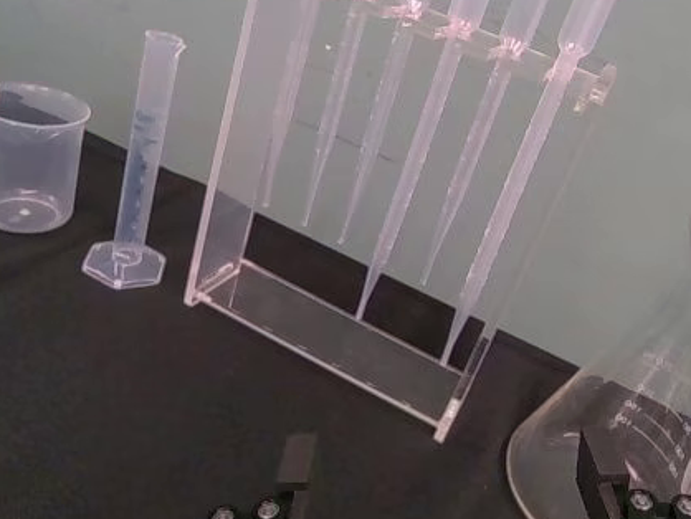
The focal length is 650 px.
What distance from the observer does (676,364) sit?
0.24 metres

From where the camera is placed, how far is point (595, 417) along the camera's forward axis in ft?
0.86

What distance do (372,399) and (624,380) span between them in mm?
126

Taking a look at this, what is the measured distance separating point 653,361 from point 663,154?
37.1 cm

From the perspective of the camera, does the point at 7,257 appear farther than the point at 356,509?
Yes

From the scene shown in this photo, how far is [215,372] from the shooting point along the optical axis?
0.32 metres

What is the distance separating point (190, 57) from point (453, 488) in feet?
1.98

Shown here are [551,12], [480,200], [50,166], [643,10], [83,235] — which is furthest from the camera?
[480,200]

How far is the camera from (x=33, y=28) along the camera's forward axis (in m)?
0.83

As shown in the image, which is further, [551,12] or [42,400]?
[551,12]

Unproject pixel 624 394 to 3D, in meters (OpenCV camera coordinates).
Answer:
(0.112, 0.054, 0.254)

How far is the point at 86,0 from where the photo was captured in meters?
0.78

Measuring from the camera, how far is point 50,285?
0.34 m

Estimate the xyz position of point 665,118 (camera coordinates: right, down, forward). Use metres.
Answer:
(0.282, -0.125, 0.543)

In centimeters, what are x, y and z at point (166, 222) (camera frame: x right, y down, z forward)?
(-11.2, -2.4, 42.2)

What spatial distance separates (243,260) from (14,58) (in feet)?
2.15

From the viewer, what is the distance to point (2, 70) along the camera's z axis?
0.89 metres

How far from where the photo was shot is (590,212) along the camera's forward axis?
60.1 cm

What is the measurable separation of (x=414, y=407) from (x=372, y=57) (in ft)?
1.40

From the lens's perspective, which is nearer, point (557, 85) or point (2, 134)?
point (557, 85)

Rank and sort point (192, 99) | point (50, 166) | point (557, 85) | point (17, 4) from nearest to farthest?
point (557, 85) → point (50, 166) → point (192, 99) → point (17, 4)

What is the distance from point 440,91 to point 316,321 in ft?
0.48

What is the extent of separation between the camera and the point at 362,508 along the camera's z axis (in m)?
0.28
